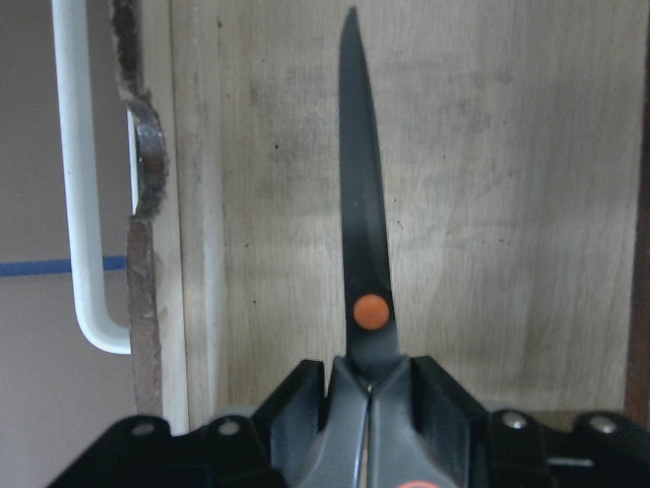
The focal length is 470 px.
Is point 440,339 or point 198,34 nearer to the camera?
point 198,34

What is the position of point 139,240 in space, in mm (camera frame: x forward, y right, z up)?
(162, -65, 1)

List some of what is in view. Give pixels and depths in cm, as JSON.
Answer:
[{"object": "pale drawer floor", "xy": [508, 203], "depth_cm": 22.7}]

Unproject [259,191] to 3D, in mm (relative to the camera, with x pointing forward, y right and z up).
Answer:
(224, -33, 24)

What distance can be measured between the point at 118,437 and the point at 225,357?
13.4 centimetres

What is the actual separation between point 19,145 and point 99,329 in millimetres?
195

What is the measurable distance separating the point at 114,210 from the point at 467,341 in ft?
0.823

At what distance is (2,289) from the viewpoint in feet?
1.080

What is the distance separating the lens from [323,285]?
0.761ft

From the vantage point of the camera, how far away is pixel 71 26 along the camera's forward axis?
184 millimetres

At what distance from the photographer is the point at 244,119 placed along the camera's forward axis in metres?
0.218

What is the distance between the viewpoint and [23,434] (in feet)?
1.125

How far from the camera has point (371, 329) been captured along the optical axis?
0.133 metres

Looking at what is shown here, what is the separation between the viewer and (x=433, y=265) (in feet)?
0.758

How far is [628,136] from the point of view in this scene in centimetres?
22.3

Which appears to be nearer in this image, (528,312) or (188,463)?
(188,463)

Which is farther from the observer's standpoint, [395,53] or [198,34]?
[395,53]

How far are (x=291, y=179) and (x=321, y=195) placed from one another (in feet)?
0.053
